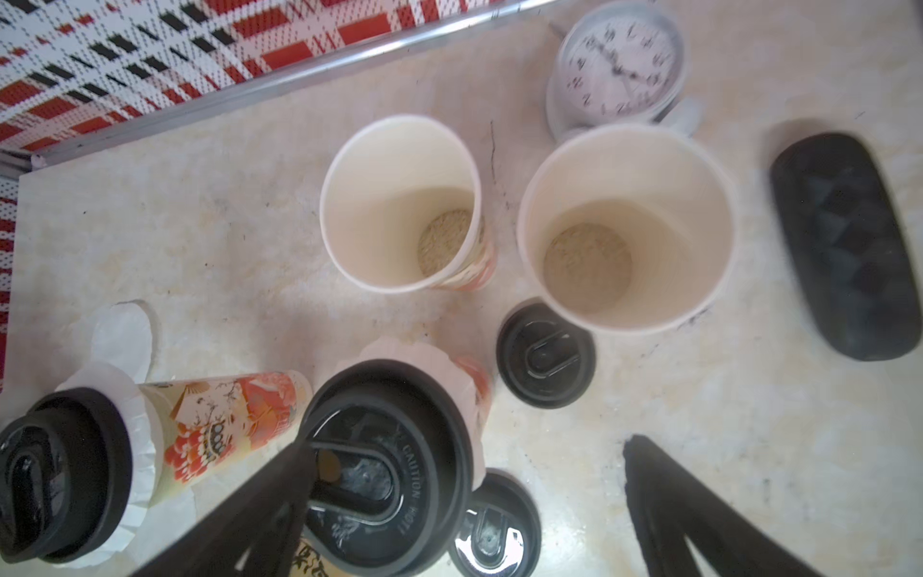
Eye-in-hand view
- approach-axis distance from fingertips to the wavy paper frill at [426, 359] (centimeters): 6
- measured fingertip distance to the black faceted case at [844, 244] (centimeters): 32
- the wavy paper frill at [426, 359] offset left or right of the fingertips (centimeters; positive means left): 2
